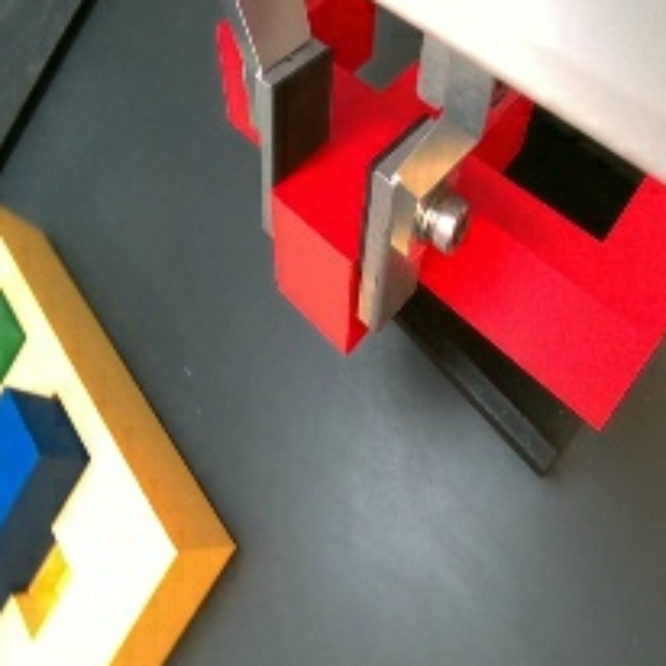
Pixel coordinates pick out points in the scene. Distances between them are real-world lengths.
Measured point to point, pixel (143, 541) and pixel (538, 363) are 169 mm apart.
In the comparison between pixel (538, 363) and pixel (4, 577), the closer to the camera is pixel (538, 363).
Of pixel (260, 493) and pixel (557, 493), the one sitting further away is pixel (260, 493).
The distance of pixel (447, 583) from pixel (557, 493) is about 55 mm.
